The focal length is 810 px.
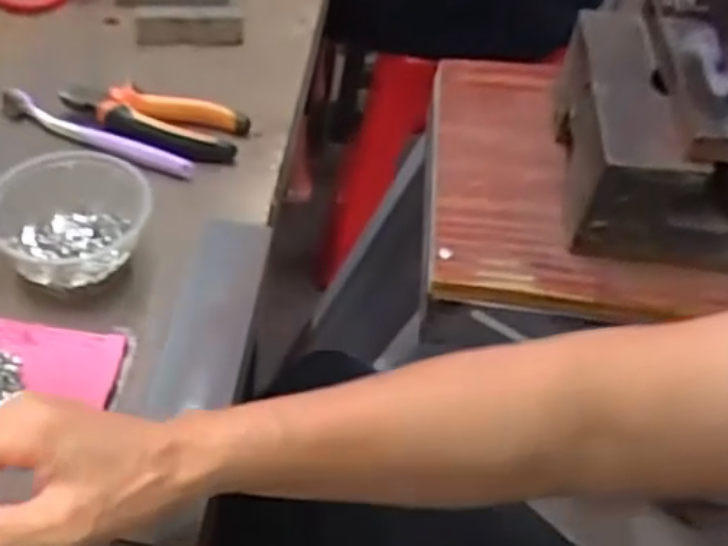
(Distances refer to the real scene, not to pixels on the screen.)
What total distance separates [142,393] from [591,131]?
38.7 cm

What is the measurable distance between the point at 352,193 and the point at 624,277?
0.875 m

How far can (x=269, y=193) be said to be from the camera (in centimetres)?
60.4

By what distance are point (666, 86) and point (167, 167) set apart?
1.192 feet

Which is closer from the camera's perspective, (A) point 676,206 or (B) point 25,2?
(A) point 676,206

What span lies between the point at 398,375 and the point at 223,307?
0.443ft

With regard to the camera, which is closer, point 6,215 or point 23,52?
point 6,215

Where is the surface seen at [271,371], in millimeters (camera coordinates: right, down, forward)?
(-165, 173, 1429)

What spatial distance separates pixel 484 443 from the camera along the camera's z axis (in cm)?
39.9

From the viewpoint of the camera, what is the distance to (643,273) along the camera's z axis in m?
0.634

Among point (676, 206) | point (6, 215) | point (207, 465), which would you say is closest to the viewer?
point (207, 465)

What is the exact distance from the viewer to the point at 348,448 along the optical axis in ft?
1.248

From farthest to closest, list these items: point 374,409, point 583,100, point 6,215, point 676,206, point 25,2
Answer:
point 25,2 > point 583,100 > point 676,206 > point 6,215 > point 374,409

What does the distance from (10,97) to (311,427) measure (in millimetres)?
418

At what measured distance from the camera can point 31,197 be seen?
0.517 m

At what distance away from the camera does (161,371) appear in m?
0.467

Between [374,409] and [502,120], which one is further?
[502,120]

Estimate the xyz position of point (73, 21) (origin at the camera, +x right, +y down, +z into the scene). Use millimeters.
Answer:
(-275, -241, 750)

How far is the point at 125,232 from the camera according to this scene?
52.1 centimetres

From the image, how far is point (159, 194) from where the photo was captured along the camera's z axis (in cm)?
58.6

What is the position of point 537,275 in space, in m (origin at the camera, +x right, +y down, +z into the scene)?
(0.114, 0.004, 0.622)

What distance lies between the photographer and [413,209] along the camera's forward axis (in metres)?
0.919

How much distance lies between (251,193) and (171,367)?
17.2cm
